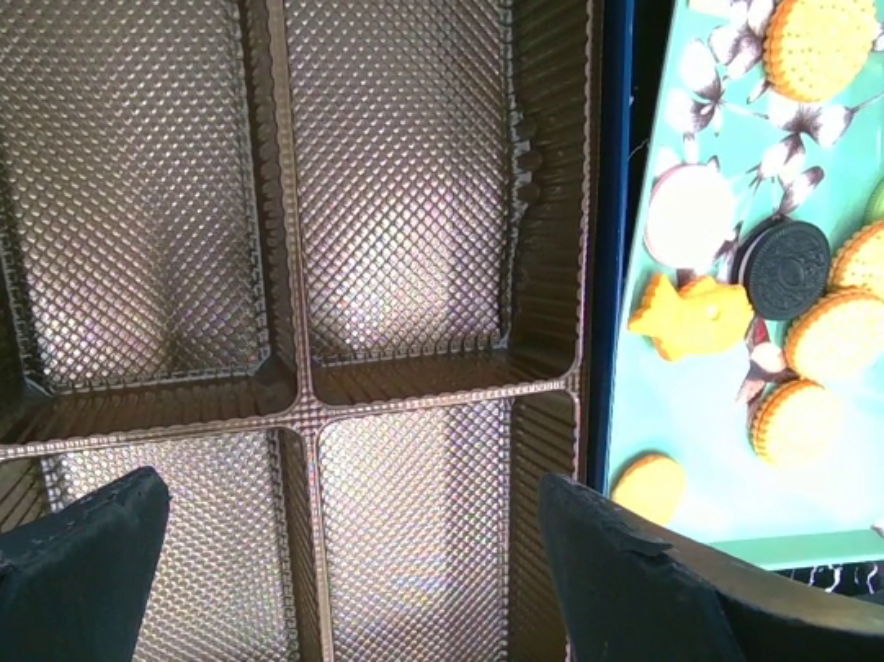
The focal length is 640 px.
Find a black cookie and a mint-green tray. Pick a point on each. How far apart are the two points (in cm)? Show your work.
Black cookie: pixel (783, 260), depth ≈ 28.9 cm
Mint-green tray: pixel (806, 162), depth ≈ 29.2 cm
Difference across the image ≈ 4.8 cm
Depth difference = 29.2 - 28.9 = 0.3 cm
Distance = √(difference across the image² + depth difference²) = √(4.8² + 0.3²) = 4.8 cm
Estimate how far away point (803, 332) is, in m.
0.309
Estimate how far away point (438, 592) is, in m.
0.293
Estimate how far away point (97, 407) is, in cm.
21.8
